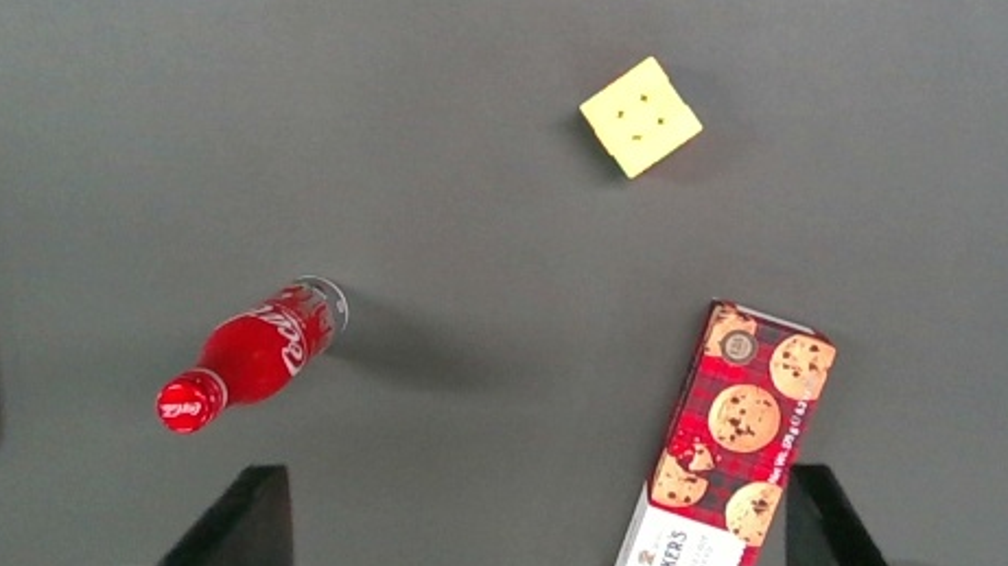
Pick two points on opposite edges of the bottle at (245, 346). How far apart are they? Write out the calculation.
True span ≈ 5.2 cm
Opposite edges: (229, 318), (272, 394)
Span in pixels = √((272 - 229)² + (394 - 318)²) = 87 px
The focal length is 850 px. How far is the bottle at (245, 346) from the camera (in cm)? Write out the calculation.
Distance from the camera = focal length · true span / span in pixels = 850 · 5.2 / 87 = 50.8 cm
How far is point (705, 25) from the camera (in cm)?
57.7
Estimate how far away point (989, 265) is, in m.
0.593
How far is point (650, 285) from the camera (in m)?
0.598
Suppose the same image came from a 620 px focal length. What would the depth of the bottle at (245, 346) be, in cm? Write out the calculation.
Distance from the camera = focal length · true span / span in pixels = 620 · 5.2 / 87 = 37.1 cm
